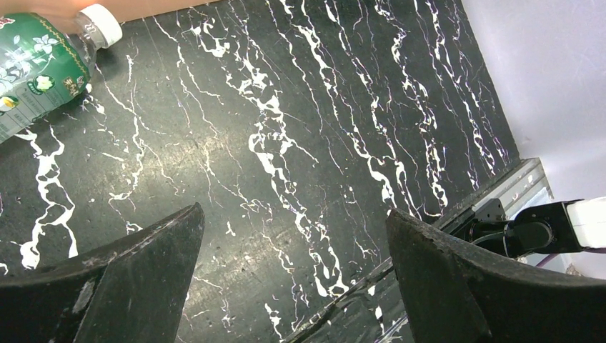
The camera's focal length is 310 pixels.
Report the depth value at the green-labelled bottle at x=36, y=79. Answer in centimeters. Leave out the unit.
21.0
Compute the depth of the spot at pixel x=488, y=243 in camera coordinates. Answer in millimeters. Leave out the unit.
463
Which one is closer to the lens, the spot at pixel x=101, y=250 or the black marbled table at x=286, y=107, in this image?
spot at pixel x=101, y=250
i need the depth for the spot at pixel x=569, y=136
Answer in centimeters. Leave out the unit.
58.3
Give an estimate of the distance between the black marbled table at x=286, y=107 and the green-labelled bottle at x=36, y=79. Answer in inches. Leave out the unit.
9.1
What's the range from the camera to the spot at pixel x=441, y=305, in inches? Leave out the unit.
3.5
